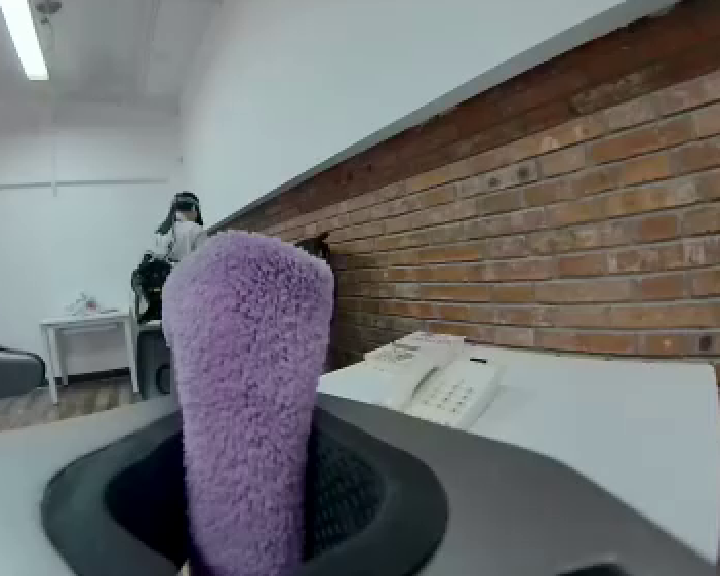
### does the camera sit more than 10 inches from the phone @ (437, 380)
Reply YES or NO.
YES.

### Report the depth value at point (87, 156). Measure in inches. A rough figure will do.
Roughly 88 inches.

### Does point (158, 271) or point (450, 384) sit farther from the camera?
Point (158, 271).

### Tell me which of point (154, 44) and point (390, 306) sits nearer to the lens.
Point (390, 306).

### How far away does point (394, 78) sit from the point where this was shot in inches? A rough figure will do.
Roughly 32 inches.

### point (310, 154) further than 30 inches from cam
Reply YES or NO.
YES.

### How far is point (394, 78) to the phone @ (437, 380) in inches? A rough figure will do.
Roughly 31 inches.

